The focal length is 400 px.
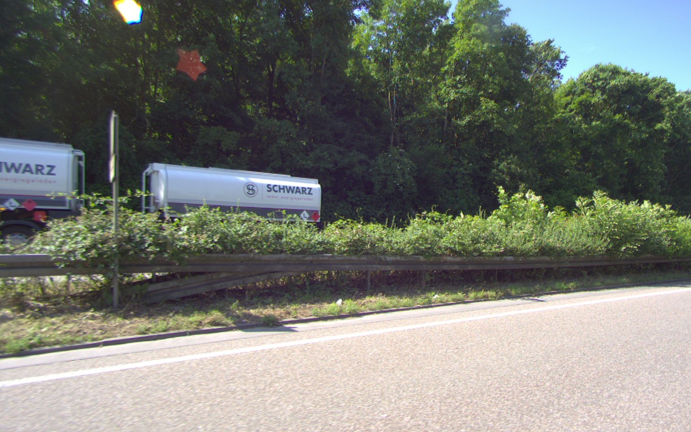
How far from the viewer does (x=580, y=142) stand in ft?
158

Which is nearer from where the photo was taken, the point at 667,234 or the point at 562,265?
the point at 562,265

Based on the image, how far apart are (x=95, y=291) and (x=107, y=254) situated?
2.56 feet

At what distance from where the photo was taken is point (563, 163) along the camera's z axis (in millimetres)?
50061

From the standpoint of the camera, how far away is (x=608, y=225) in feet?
40.6

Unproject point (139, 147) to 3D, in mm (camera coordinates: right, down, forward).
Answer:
(-11756, -3751, 22624)

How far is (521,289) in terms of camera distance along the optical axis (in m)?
9.55

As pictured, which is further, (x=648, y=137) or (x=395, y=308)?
(x=648, y=137)

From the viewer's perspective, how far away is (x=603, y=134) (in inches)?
1866

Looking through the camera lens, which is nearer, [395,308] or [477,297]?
[395,308]

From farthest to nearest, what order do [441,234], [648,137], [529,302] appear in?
[648,137] → [441,234] → [529,302]

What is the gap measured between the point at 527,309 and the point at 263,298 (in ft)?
16.1

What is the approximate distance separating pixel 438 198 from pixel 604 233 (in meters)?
19.5

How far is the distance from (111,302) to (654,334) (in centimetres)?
809

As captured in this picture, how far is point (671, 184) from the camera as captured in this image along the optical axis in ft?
200

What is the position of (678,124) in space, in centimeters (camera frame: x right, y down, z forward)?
(4164, -1102, 5184)

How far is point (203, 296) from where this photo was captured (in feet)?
22.4

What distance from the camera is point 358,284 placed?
851cm

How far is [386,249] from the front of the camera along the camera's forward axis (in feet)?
27.7

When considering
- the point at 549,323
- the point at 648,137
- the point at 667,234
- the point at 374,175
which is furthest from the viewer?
the point at 648,137

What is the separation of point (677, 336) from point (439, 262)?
13.7 feet

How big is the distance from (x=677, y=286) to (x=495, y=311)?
7.78 meters

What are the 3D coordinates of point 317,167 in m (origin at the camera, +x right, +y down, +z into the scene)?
(-2.13, -3.50, 30.27)
